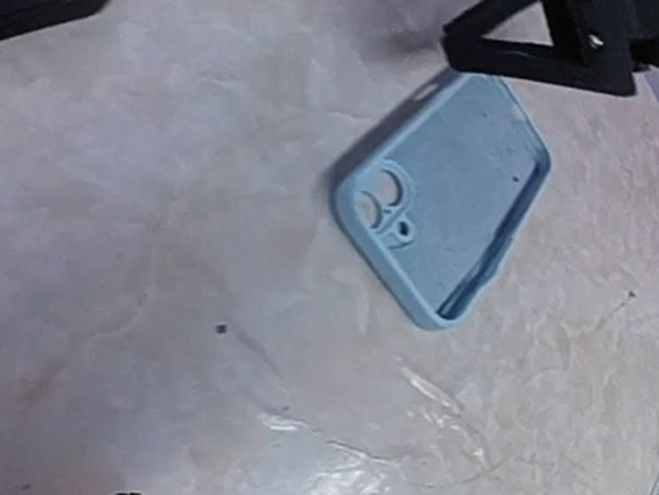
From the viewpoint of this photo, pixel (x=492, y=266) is 277 millimeters away.
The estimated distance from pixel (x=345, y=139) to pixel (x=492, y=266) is 89 millimeters.
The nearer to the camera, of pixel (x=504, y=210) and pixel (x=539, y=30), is pixel (x=504, y=210).
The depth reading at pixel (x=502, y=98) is 333 millimeters.
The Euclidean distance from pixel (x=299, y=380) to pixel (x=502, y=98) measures 208 millimeters.
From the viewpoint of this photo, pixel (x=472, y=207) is 288 millimeters away.
